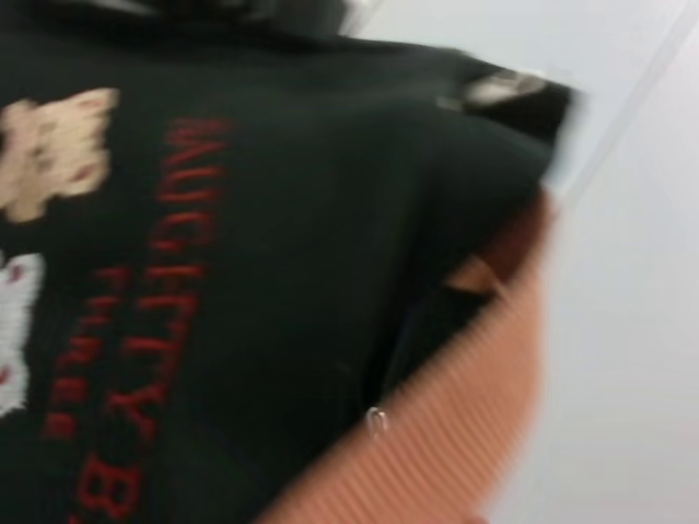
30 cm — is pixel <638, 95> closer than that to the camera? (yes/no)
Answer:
no
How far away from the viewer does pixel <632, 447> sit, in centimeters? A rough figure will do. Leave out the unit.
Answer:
44
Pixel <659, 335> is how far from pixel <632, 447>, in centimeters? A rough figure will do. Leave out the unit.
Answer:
8
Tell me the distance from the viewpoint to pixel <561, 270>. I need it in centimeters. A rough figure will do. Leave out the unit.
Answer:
52
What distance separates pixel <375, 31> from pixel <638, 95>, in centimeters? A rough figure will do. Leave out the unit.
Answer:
34
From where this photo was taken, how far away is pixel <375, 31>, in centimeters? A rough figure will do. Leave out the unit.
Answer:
78
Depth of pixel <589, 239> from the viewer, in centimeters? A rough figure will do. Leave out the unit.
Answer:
52
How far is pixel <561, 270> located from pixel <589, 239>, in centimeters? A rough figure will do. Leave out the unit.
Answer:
3
